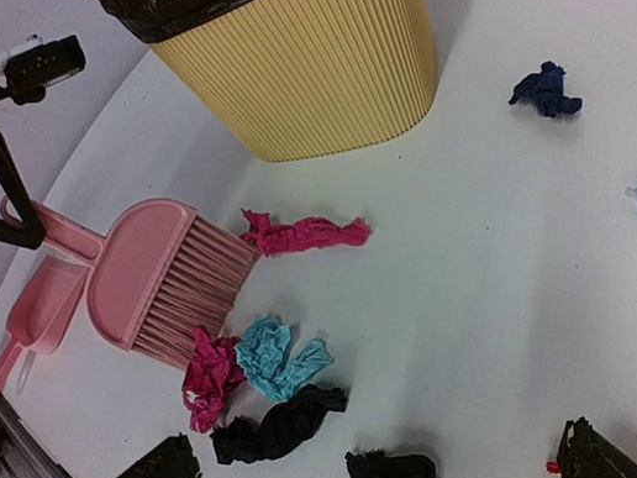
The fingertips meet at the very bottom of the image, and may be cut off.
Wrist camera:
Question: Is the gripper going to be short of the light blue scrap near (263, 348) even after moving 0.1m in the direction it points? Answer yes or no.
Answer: Yes.

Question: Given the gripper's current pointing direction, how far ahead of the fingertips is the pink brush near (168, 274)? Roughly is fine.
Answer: Roughly 7in.

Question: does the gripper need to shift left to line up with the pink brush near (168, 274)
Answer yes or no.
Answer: Yes.

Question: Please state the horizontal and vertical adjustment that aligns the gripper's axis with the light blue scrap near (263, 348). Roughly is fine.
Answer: The gripper should go 3in left and 4in down.

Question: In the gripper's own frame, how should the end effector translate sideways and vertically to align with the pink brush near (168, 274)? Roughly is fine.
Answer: Go 6in left and 2in down.

